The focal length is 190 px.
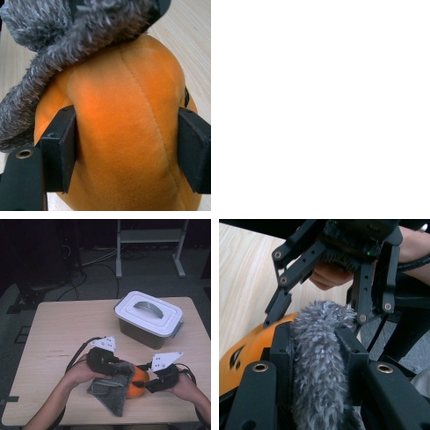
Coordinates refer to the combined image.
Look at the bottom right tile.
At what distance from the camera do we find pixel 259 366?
71 mm

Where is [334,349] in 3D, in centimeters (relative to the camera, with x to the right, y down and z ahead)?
(0.4, 1.1, 8.2)

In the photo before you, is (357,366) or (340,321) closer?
(357,366)

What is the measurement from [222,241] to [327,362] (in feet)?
1.298

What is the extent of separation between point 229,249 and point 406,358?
118.6 centimetres

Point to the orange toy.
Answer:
[239, 359]

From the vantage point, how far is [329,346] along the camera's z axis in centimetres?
8.2

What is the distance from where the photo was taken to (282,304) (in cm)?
14.5

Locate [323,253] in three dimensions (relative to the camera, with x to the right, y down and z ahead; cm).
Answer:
(-0.2, -5.9, 15.8)

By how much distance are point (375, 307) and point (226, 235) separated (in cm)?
37.0

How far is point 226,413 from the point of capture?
6.2 cm

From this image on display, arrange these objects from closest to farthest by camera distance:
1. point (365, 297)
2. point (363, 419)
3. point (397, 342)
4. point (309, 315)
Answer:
point (363, 419) < point (309, 315) < point (365, 297) < point (397, 342)

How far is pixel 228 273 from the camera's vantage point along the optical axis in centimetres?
31.2

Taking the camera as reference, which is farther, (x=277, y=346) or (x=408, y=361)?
(x=408, y=361)

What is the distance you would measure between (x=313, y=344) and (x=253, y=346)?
2.32 inches

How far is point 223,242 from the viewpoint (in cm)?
35.8

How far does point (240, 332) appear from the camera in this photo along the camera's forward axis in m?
0.251

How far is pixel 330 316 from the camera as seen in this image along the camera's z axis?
0.097m
